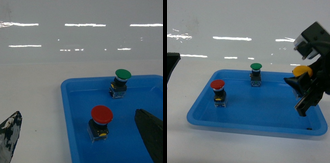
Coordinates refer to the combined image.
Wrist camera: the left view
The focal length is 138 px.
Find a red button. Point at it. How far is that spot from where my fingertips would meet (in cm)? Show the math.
Where the fingertips would meet: pixel (79, 115), depth ≈ 10.0 cm
Red button: pixel (101, 115), depth ≈ 23.7 cm
Ahead = object depth - fingertip depth = 23.7 - 10.0 = 13.7 cm
Right of the fingertips ≈ 5.1 cm
Down from the fingertips ≈ 3.1 cm
Distance = √(ahead² + right² + down²) = √(13.7² + 5.1² + 3.1²) = 14.9 cm
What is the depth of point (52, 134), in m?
0.289
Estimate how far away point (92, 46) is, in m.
0.524
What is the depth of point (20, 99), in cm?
36.3
